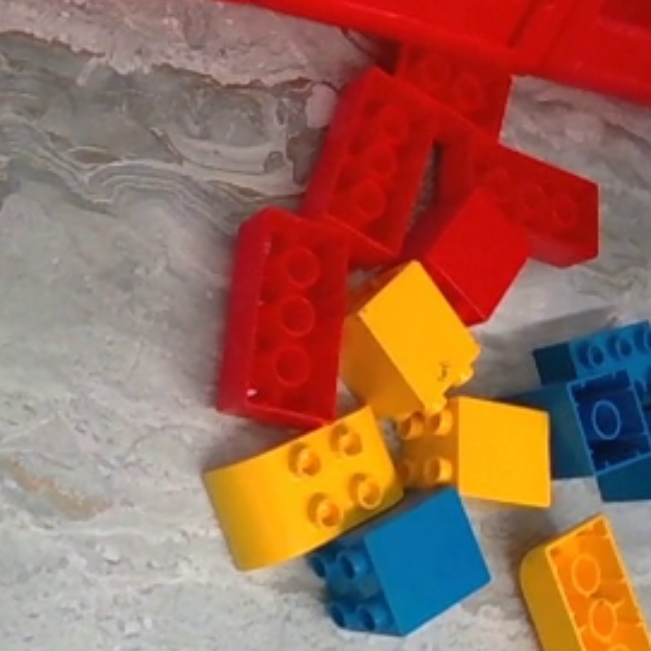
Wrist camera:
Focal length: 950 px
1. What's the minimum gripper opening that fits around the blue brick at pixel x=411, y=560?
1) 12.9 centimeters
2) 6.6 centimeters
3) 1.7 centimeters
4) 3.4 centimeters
4
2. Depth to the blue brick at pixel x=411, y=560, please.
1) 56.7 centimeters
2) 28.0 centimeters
2
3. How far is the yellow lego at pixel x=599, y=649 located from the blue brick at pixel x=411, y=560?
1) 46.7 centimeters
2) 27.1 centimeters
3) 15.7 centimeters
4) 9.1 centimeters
4
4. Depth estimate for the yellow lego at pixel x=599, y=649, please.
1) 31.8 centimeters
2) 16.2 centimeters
1
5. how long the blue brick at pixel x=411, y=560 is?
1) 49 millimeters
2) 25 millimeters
1
